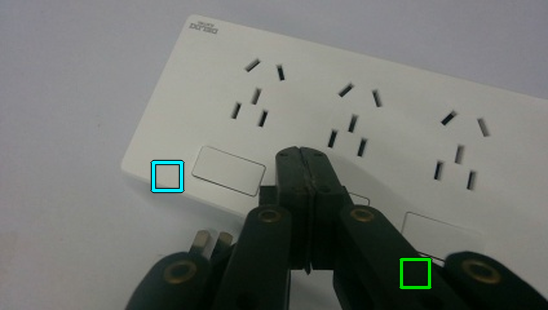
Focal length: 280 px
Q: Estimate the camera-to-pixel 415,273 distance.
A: The camera is separated from pixel 415,273 by 53 mm.
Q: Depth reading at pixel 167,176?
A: Seen from the camera, pixel 167,176 lies at a depth of 123 mm.
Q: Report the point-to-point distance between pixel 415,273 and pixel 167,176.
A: The real-world distance between pixel 415,273 and pixel 167,176 is approximately 102 mm.
